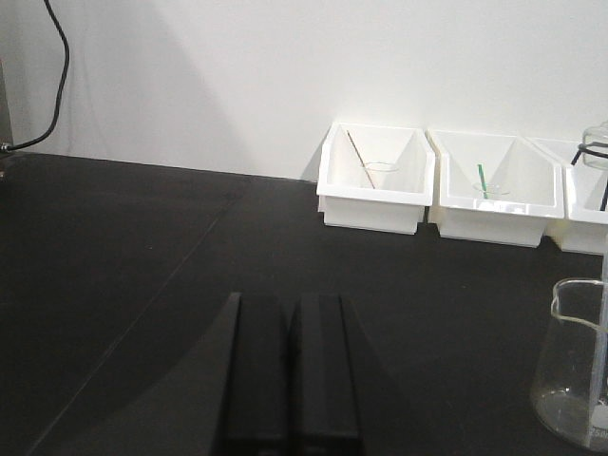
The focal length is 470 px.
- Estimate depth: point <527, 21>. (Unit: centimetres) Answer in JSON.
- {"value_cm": 74}
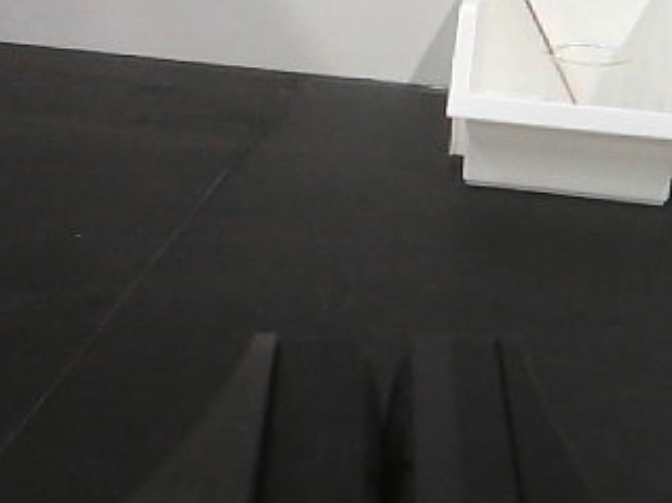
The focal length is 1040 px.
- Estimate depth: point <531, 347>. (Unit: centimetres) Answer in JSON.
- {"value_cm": 49}
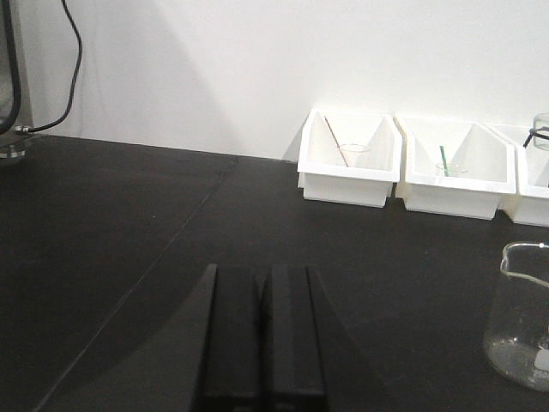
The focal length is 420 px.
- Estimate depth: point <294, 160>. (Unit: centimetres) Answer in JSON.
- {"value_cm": 88}
